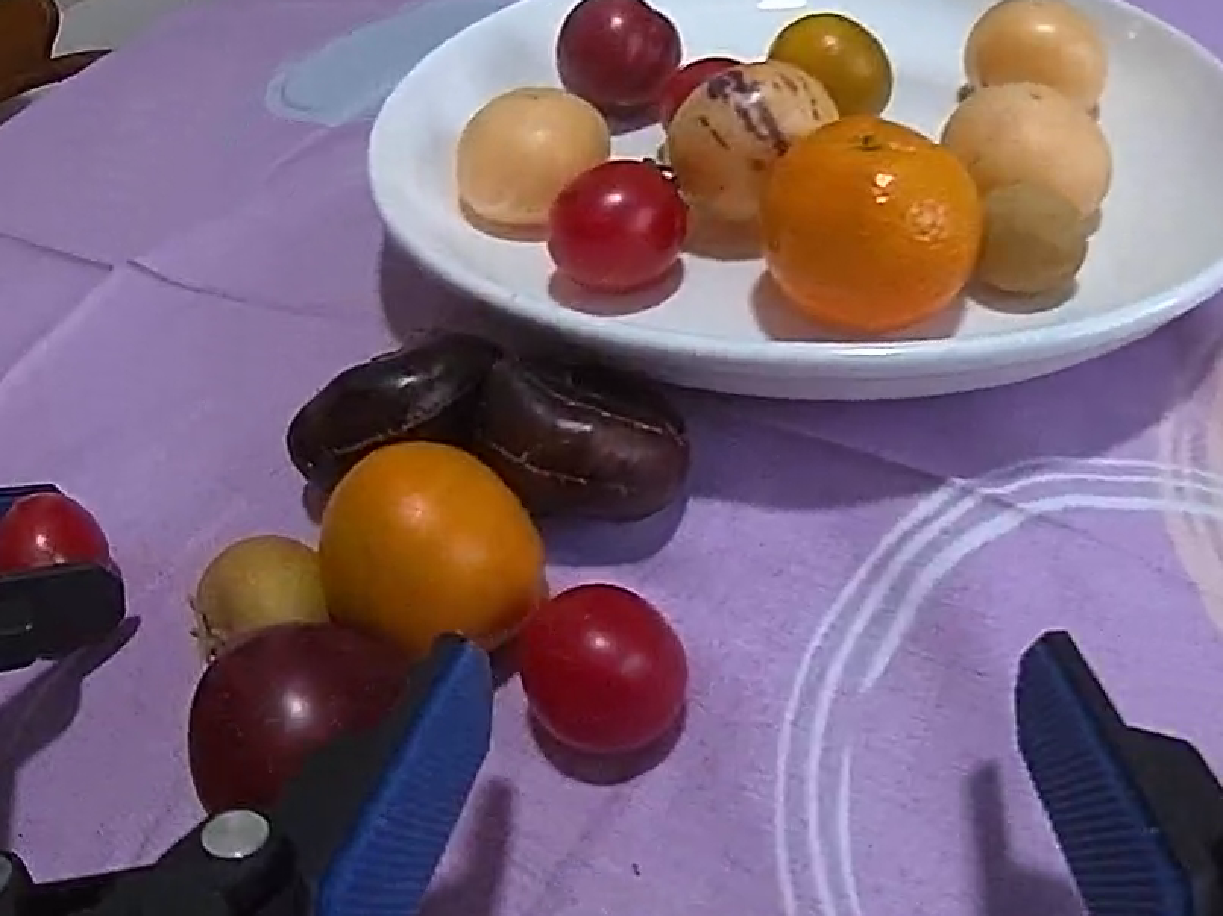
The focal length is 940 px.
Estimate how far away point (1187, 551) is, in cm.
16.9
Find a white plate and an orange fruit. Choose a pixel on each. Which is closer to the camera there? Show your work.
White plate: pixel (1190, 213), depth ≈ 22.4 cm
Orange fruit: pixel (870, 213), depth ≈ 18.2 cm
Comparison: 18.2 < 22.4
Answer: orange fruit
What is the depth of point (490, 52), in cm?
29.1
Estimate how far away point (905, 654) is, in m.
0.16
